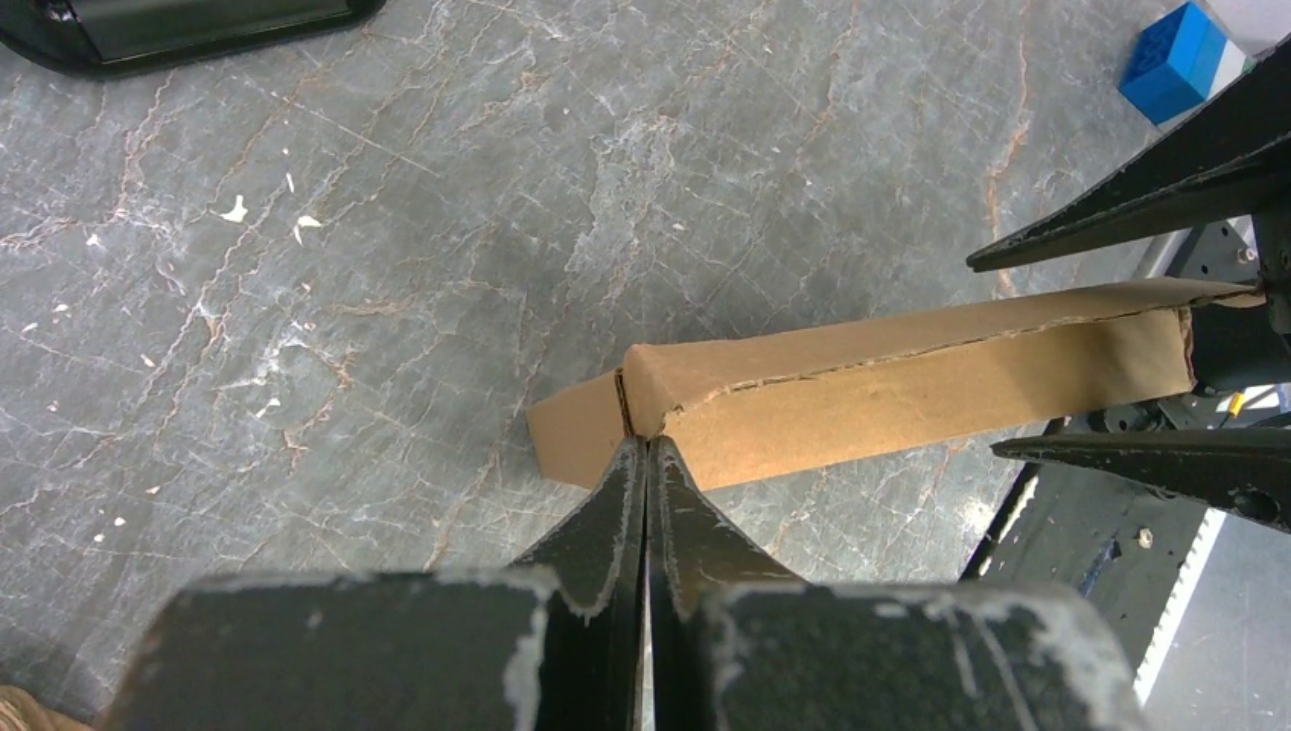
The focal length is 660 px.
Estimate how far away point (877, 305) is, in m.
0.344
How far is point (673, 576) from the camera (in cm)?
7.3
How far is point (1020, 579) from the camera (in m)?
0.344
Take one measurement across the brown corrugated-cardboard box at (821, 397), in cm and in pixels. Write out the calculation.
Physical size ~ 22.6 cm
Endpoints: (532, 435), (1189, 350)
Size in the image = sqrt((1189 - 532)**2 + (435 - 350)**2) = 662 px
